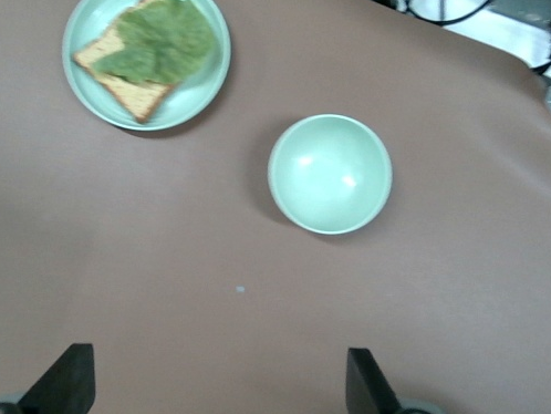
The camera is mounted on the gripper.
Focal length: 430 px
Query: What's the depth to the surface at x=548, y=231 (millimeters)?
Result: roughly 554 millimeters
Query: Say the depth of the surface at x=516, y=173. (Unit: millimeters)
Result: roughly 555 millimeters
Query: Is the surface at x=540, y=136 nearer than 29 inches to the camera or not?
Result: yes
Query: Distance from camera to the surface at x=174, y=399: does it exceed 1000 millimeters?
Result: no
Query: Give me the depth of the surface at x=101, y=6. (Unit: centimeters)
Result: roughly 51.9 centimeters
